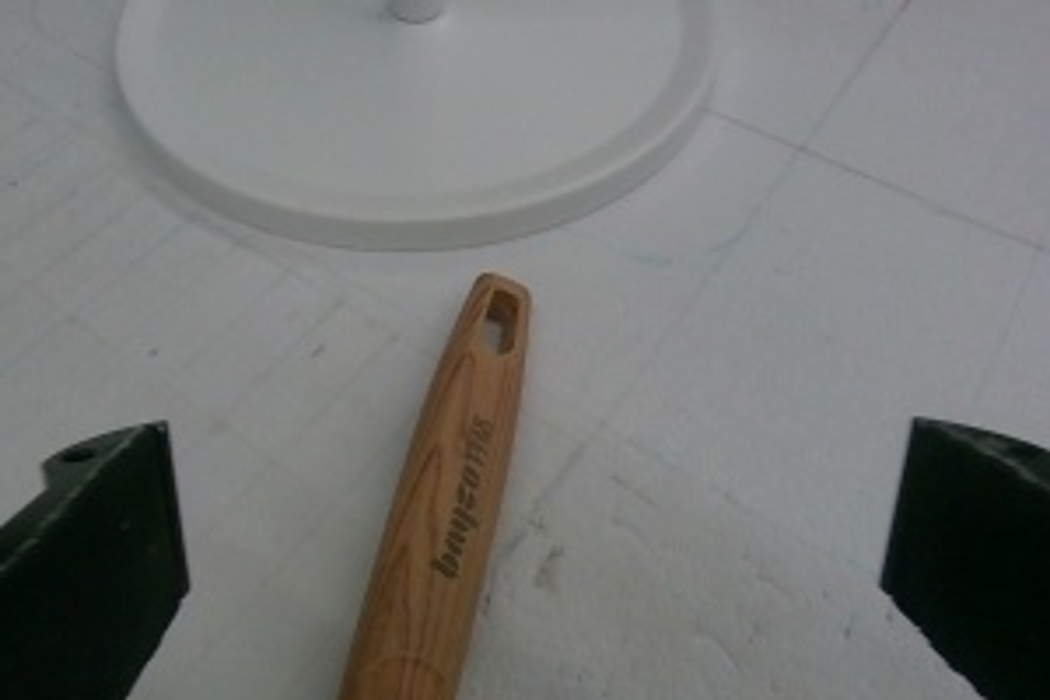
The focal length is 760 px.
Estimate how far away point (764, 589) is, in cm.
16.7
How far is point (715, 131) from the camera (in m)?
0.244
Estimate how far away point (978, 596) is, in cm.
8.0
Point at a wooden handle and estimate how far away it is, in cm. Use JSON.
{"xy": [411, 638], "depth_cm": 14.0}
